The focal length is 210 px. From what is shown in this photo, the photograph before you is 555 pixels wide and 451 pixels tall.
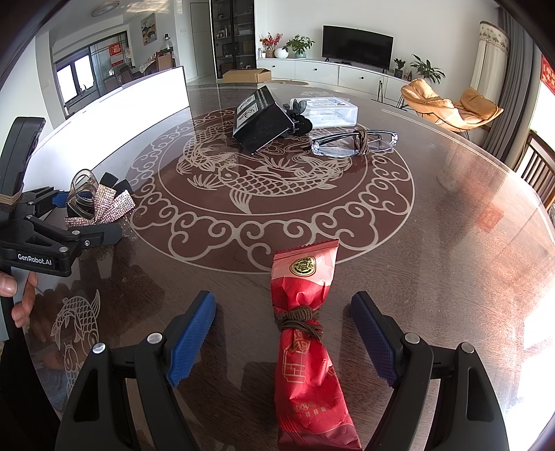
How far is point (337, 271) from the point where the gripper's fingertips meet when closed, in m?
0.04

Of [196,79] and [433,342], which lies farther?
[196,79]

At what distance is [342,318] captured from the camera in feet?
0.38

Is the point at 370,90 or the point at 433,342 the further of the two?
the point at 370,90

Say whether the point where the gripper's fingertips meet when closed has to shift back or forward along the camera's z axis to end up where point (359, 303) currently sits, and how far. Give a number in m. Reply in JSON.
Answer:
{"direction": "back", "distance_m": 0.026}

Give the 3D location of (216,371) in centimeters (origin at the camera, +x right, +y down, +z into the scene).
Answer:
(-3.6, 7.4, 9.7)

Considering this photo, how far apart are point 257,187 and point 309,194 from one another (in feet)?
0.15

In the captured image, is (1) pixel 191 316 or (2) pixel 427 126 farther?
(2) pixel 427 126

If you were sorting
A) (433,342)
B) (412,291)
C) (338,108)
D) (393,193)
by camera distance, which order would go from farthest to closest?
(338,108) → (393,193) → (412,291) → (433,342)

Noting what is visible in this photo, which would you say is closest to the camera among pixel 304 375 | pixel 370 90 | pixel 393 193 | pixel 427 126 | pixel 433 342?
pixel 304 375

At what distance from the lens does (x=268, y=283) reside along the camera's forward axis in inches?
5.19

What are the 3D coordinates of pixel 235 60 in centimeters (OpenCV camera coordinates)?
(-73.0, -282.7, 245.4)

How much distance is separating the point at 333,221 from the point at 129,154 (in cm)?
32.2

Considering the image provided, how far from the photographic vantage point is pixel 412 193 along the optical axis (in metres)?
0.19

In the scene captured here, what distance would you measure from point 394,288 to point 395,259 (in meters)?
0.02

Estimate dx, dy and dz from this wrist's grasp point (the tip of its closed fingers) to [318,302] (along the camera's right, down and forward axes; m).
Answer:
(0.018, -0.004, -0.026)

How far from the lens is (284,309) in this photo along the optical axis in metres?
0.10

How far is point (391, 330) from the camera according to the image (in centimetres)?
7.6

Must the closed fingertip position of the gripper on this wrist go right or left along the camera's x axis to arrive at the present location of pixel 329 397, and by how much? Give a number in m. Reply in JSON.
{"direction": "right", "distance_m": 0.019}

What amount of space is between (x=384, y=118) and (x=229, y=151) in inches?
12.03

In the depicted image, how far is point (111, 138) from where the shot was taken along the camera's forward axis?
25.5cm

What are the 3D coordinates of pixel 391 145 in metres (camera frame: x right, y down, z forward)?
(0.151, -0.126, 0.244)

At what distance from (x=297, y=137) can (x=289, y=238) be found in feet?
0.54

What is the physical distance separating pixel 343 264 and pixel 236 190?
0.11 meters

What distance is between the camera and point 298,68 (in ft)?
7.22

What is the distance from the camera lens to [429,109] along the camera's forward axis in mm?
1095

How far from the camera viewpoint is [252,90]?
43.6 cm
